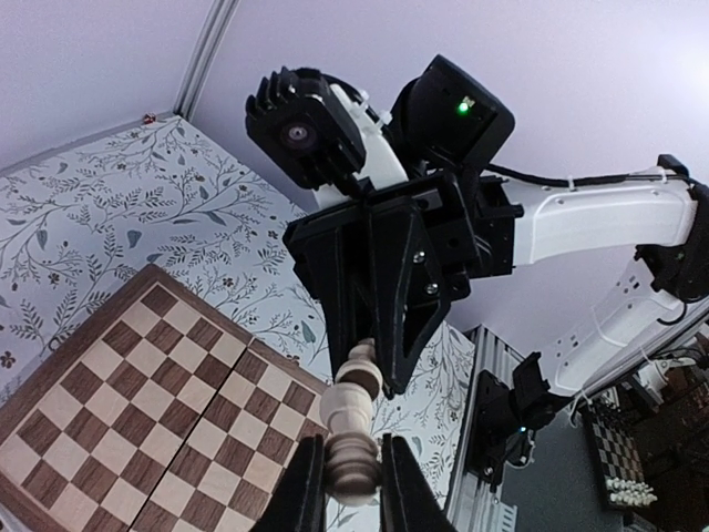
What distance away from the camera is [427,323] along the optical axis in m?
0.180

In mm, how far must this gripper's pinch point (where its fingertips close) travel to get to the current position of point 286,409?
286

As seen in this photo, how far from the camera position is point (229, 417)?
0.317 metres

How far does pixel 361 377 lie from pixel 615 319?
366mm

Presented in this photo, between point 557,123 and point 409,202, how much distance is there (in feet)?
1.542

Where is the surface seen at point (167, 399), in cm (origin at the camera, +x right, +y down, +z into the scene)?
(-16.4, 12.4, 29.6)

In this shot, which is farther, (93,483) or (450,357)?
(450,357)

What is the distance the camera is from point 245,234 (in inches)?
20.72

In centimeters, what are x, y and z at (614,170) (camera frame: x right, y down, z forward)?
(42.4, -14.6, 49.6)

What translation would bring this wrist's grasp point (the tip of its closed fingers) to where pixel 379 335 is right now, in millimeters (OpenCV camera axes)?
(11, -23, 52)

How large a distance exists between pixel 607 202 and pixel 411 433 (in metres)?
0.354

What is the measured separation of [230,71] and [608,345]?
0.738 metres

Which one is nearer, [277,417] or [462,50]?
[277,417]

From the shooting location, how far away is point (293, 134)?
0.147m

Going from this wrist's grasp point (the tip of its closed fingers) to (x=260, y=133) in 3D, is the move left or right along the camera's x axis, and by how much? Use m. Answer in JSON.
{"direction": "left", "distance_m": 0.037}

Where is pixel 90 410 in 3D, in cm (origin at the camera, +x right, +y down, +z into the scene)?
(-21.9, 12.6, 24.8)

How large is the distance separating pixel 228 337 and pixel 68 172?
0.333 meters

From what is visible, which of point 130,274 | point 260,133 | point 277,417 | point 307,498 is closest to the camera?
point 307,498

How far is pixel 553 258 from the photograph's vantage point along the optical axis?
0.599 meters

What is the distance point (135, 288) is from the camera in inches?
13.76

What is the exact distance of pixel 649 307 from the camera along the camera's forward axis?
1.014 feet

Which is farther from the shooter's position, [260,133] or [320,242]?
[320,242]

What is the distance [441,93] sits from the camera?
21.4cm

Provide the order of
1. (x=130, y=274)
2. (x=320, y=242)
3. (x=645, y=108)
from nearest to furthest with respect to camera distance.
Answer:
(x=320, y=242) → (x=130, y=274) → (x=645, y=108)

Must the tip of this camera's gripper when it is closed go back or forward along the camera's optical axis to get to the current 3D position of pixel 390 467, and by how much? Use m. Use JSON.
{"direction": "back", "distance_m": 0.019}

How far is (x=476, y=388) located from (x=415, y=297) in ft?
1.506

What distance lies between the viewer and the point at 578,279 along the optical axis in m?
0.599
